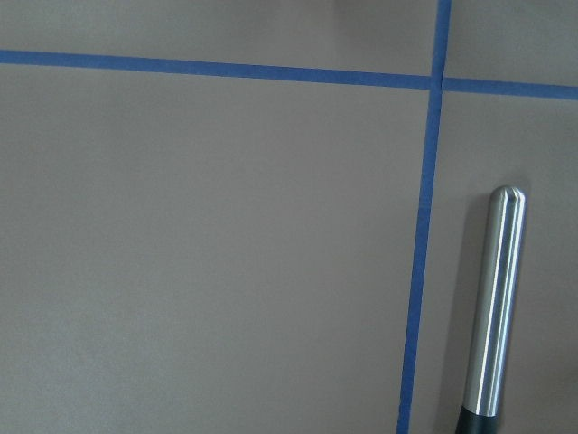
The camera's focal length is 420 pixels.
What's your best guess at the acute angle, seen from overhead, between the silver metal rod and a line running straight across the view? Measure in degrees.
Roughly 85°
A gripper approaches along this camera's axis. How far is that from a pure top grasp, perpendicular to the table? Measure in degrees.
Roughly 5°
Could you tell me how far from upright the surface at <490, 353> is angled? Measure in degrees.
Roughly 81°
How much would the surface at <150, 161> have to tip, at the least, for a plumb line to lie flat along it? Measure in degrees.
Roughly 90°
